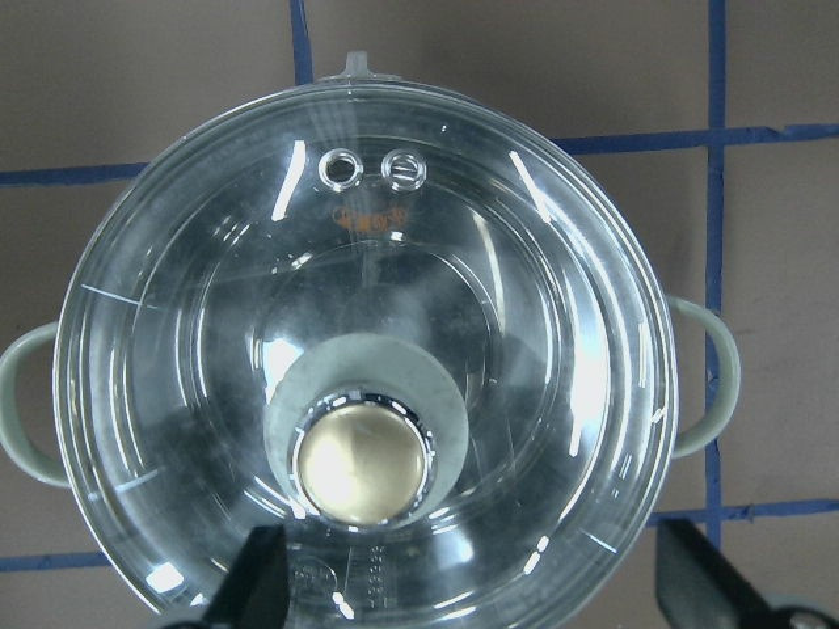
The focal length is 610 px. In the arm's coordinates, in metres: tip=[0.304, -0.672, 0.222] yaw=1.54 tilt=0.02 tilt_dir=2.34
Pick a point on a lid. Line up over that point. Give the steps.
Lid: pixel (348, 399)
Where the gripper would land: (456, 476)
Offset right in the image ≈ -0.034 m
Offset up in the image ≈ 0.032 m
Image right, in the arm's axes = (cos(yaw), sin(yaw)) = (cos(1.54), sin(1.54)) = (0.031, 1.000)
Image up, in the arm's axes = (-sin(yaw), cos(yaw)) = (-1.000, 0.031)
Move = offset right × image right + offset up × image up = -0.034 × (0.031, 1.000) + 0.032 × (-1.000, 0.031) = (-0.033, -0.033) m
New position = tip + move = (0.304, -0.672) + (-0.033, -0.033) = (0.271, -0.705) m
Distance to move = √((-0.033)² + (-0.033)²) = 0.047 m
Lined up to begin with (within 0.02 m)? 0.047 ≥ 0.02, so no
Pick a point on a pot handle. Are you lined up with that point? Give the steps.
Pot handle: pixel (47, 471)
Where the gripper would land: (456, 476)
Offset right in the image ≈ -0.167 m
Offset up in the image ≈ -0.010 m
Image right, in the arm's axes = (cos(yaw), sin(yaw)) = (cos(1.54), sin(1.54)) = (0.031, 1.000)
Image up, in the arm's axes = (-sin(yaw), cos(yaw)) = (-1.000, 0.031)
Move = offset right × image right + offset up × image up = -0.167 × (0.031, 1.000) + (-0.010) × (-1.000, 0.031) = (0.005, -0.167) m
New position = tip + move = (0.304, -0.672) + (0.005, -0.167) = (0.309, -0.839) m
Distance to move = √(0.005² + (-0.167)²) = 0.167 m
Lined up (within 0.02 m)? 0.167 ≥ 0.02, so no
